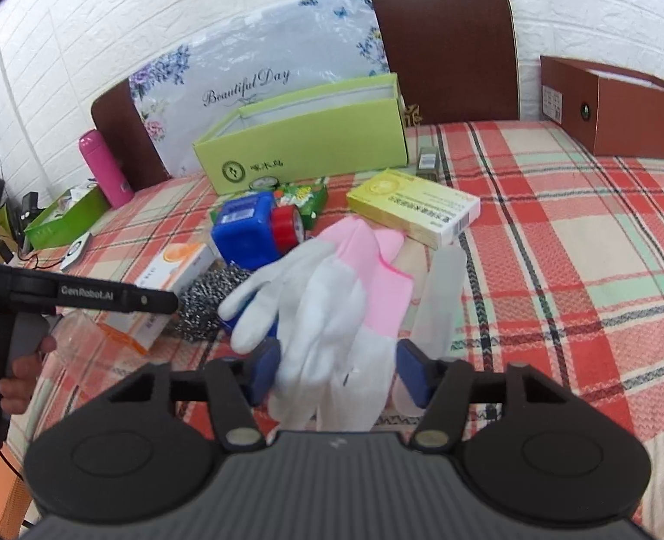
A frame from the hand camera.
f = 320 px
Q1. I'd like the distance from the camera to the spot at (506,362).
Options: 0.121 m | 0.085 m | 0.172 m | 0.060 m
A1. 0.172 m

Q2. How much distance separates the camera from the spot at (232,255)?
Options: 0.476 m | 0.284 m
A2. 0.284 m

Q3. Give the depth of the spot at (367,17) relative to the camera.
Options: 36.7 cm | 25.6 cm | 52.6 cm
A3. 36.7 cm

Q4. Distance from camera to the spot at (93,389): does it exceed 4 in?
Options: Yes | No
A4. Yes

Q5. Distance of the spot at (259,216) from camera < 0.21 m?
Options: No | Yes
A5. No

